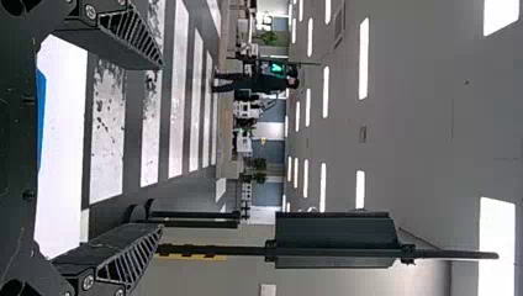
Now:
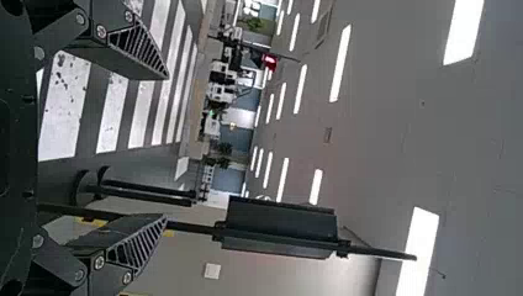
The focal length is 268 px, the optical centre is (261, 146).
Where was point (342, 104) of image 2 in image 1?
[373, 99]
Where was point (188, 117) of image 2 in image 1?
[219, 139]
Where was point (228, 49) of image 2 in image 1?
[248, 66]
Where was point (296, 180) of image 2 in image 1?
[338, 185]
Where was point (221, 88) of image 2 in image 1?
[247, 105]
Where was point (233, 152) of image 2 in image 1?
[268, 165]
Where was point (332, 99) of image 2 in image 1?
[362, 96]
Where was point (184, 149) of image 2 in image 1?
[220, 171]
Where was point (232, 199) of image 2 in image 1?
[278, 215]
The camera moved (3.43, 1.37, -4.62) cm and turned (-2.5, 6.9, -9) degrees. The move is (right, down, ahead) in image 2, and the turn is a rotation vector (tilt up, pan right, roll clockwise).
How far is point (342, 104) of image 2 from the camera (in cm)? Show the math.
Match in image 1: (373, 99)
Lens distortion: small
With the camera's turn undone = (373, 99) rotated by (2.5, -6.9, 9) degrees = (344, 104)
Parallax in x = 344 - 342 = 2 px, too small to triangulate
Depth by eye ≈ 406.7 cm
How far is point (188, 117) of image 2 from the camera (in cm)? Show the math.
Match in image 1: (219, 139)
Lens distortion: small
With the camera's turn undone = (219, 139) rotated by (2.5, -6.9, 9) degrees = (188, 118)
Parallax in y = 118 - 117 = 1 px, too small to triangulate
Depth by eye ≈ 658.6 cm
